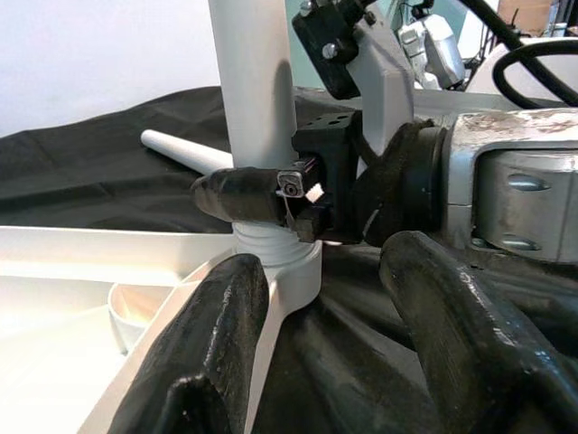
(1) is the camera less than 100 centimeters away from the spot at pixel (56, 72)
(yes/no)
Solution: Yes
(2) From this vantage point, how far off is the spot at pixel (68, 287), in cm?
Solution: The spot at pixel (68, 287) sits about 21.6 centimeters away.
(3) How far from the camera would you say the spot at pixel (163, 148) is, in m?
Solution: 0.420 meters, roughly.
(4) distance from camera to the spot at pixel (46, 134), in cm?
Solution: Roughly 46.8 centimeters.
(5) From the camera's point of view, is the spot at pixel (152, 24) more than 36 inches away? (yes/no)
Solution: No
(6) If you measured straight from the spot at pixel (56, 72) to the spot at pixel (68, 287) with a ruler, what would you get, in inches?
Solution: The distance is about 17.7 inches.
